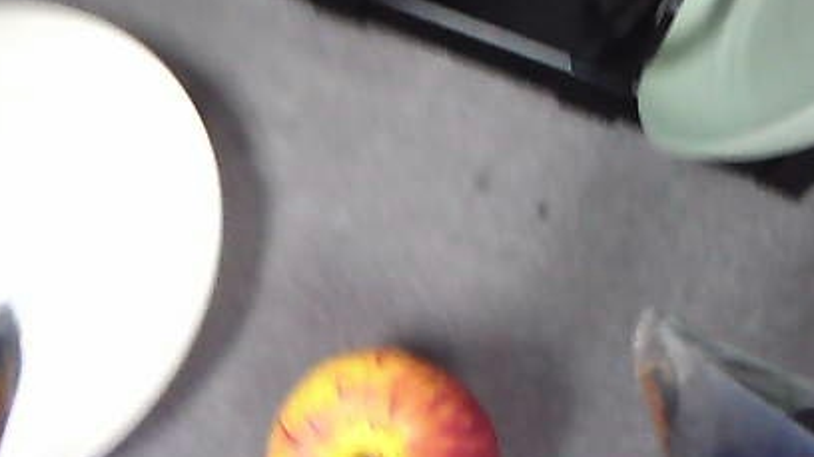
finger alignment to the apple: 1.4 cm right, 9.4 cm down.
camera-to-apple distance: 25.0 cm.
